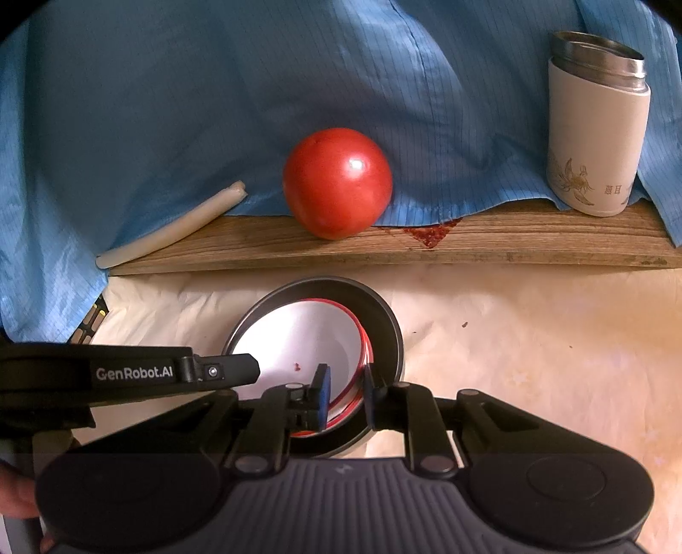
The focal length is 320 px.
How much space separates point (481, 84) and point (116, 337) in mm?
477

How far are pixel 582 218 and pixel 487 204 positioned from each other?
0.068 metres

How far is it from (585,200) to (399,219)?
0.126 m

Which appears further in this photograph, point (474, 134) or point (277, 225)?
point (277, 225)

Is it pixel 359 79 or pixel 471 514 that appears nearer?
pixel 471 514

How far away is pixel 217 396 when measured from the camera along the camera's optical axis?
3.31 inches

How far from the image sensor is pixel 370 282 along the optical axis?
0.813 ft

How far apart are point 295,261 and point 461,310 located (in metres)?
0.126

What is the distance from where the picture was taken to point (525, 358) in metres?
0.184

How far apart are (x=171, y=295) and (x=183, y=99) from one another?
0.235 metres

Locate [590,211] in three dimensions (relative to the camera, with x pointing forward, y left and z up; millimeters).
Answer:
(150, -156, 52)

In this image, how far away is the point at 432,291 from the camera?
23.0 cm

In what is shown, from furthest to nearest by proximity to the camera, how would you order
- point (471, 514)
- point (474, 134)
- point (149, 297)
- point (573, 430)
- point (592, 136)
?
point (149, 297)
point (474, 134)
point (573, 430)
point (592, 136)
point (471, 514)

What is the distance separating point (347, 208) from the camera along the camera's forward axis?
176mm

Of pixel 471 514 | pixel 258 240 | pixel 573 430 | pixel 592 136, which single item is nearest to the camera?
pixel 471 514

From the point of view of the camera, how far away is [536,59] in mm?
127

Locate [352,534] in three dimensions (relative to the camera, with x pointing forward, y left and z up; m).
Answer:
(0.037, -0.001, -0.037)

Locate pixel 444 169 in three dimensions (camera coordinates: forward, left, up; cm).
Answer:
(20.6, -7.1, 8.9)

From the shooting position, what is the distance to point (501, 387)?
0.590ft

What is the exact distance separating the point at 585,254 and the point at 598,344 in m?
0.071

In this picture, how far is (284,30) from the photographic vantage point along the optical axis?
126 mm

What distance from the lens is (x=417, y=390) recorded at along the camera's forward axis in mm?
91

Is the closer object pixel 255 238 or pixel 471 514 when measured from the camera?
pixel 471 514
